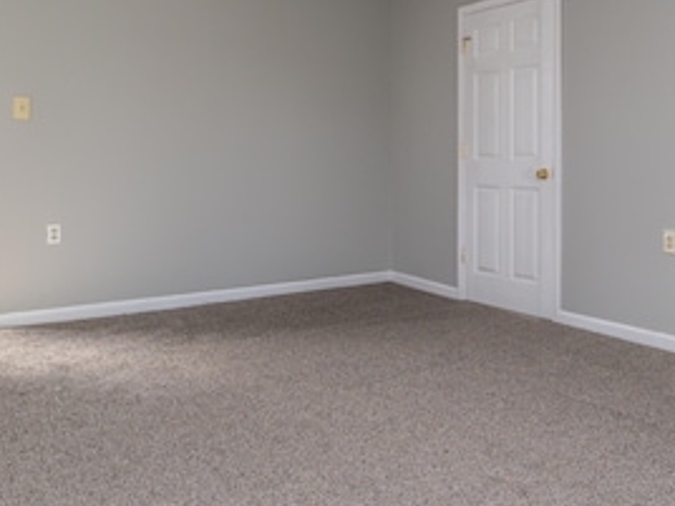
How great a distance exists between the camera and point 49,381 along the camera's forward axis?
3690mm

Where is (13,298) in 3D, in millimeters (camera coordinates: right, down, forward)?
(-1808, 227, 4851)

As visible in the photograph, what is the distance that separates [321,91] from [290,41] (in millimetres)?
439

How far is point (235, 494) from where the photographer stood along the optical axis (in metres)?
2.39

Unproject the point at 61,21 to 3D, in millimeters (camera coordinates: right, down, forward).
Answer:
(-1612, -1419, 4771)

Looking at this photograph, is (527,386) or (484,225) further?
(484,225)

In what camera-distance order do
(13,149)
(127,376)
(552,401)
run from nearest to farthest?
(552,401) < (127,376) < (13,149)

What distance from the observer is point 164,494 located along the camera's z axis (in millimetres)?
2425

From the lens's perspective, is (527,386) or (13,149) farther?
(13,149)

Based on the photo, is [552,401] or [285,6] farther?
[285,6]

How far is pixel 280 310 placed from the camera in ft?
16.7

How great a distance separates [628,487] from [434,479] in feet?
1.95

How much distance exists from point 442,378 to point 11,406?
1.73 metres

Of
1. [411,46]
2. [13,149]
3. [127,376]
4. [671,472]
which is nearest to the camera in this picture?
[671,472]

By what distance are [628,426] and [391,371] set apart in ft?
3.96

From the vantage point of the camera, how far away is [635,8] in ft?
12.2

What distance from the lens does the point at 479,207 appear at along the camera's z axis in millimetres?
5119

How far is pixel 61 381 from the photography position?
3.68m

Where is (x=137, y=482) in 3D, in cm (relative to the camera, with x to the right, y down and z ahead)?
(-57, 68, 253)

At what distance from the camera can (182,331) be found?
15.1 feet

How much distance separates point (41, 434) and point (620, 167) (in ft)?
9.74

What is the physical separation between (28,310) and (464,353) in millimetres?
2642

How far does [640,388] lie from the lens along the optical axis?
123 inches
